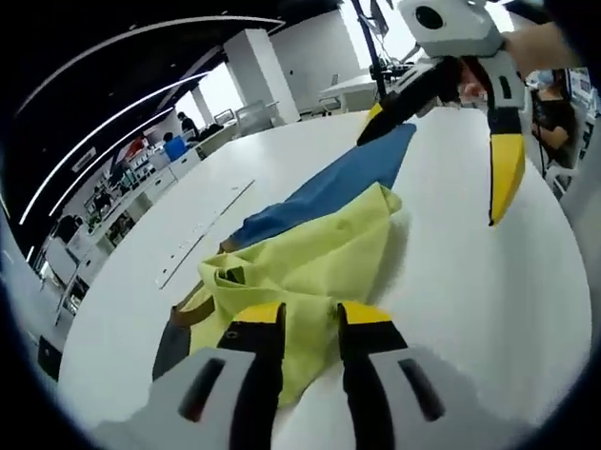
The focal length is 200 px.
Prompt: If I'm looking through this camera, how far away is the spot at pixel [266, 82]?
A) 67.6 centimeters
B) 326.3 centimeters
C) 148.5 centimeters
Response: B

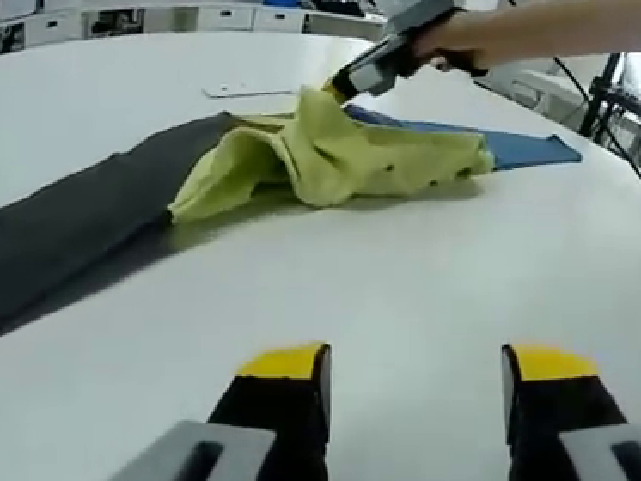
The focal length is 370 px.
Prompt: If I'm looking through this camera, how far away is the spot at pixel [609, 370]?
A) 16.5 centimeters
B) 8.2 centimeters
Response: A

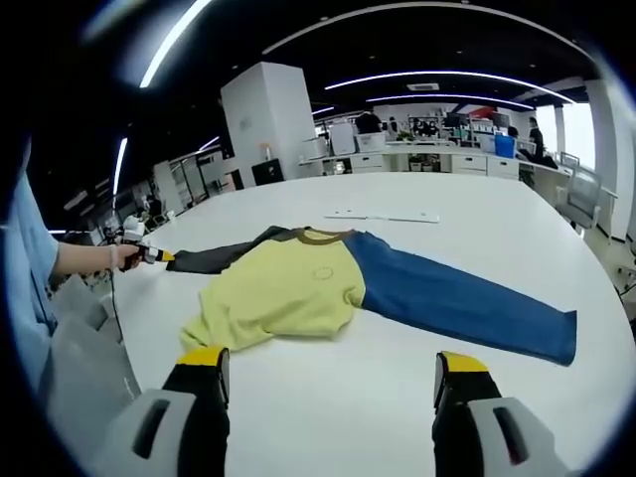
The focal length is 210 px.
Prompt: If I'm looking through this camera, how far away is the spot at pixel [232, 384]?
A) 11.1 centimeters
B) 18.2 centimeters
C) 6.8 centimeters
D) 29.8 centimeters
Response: B

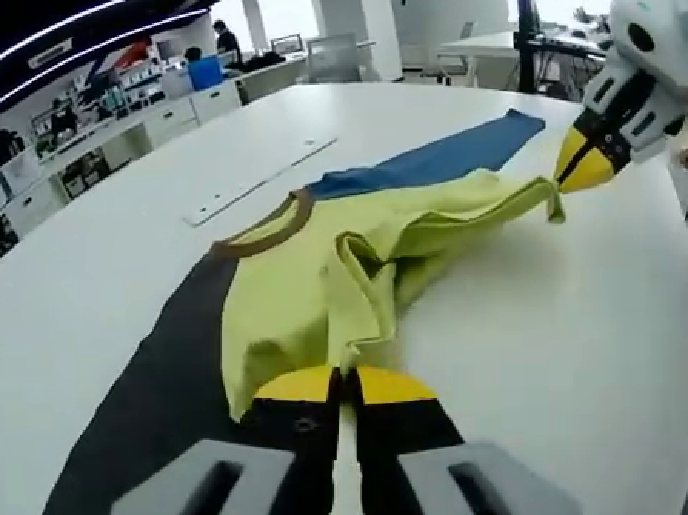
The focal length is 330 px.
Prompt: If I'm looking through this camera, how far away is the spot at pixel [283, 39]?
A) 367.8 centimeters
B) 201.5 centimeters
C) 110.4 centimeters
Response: A

